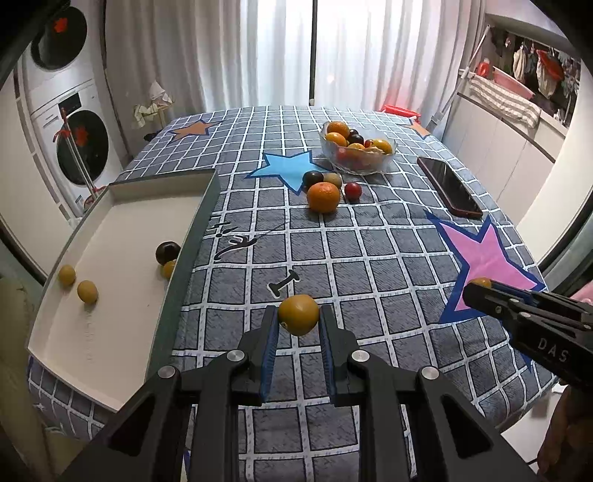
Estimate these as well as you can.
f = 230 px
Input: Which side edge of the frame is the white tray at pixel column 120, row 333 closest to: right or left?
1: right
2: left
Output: 2: left
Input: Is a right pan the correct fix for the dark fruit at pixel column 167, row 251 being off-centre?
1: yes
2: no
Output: 2: no
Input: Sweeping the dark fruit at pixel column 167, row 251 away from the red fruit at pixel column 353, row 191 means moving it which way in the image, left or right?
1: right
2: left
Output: 2: left
